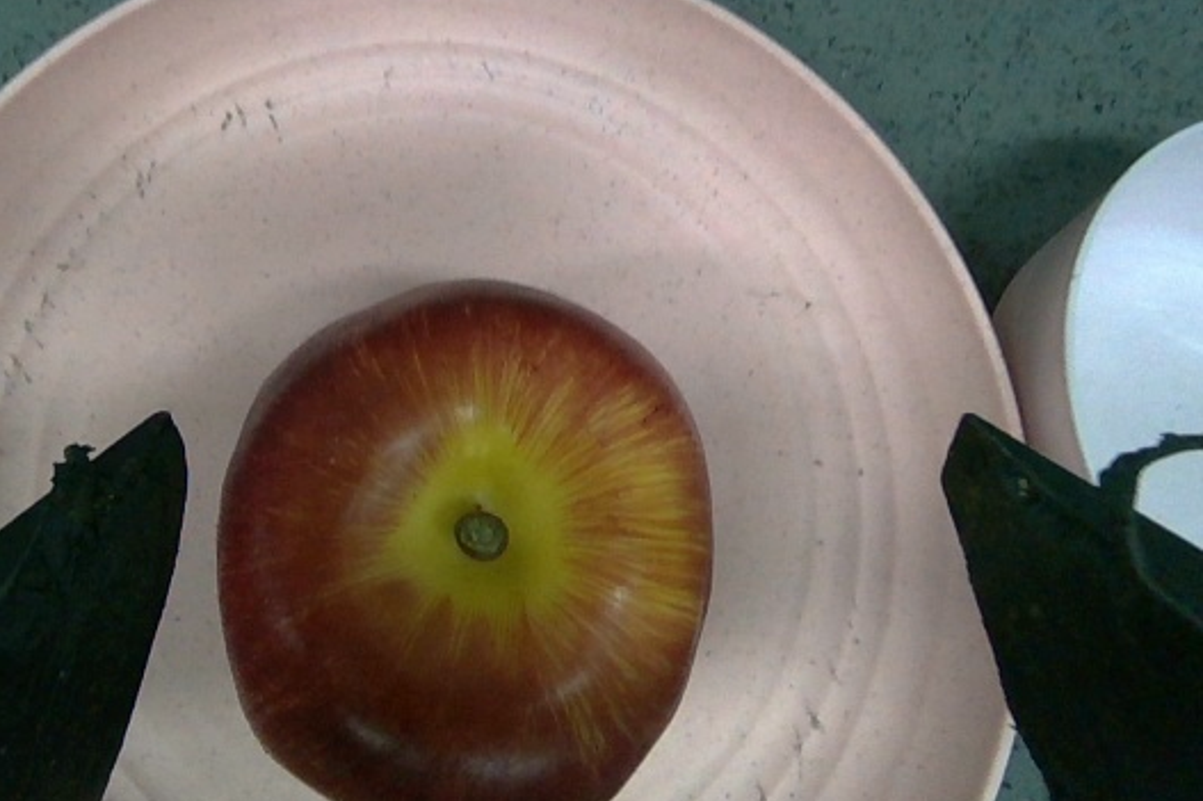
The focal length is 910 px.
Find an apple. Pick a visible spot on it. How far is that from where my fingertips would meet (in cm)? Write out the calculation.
Where the fingertips would meet: pixel (563, 446), depth ≈ 10.2 cm
Apple: pixel (464, 512), depth ≈ 11.7 cm
Forward = object depth - fingertip depth = 11.7 - 10.2 = 1.5 cm
Right of the fingertips ≈ -1.1 cm
Down from the fingertips ≈ 1.1 cm
Straight-line distance = sqrt(forward^2 + right^2 + down^2) = sqrt(1.5^2 + (-1.1)^2 + 1.1^2) = 2.2 cm
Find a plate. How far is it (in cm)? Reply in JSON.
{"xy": [323, 124], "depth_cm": 20.1}
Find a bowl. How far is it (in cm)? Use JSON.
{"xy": [1135, 370], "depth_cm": 21.5}
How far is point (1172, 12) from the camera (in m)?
0.249
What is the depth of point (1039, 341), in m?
0.179
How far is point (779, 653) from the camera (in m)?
0.184
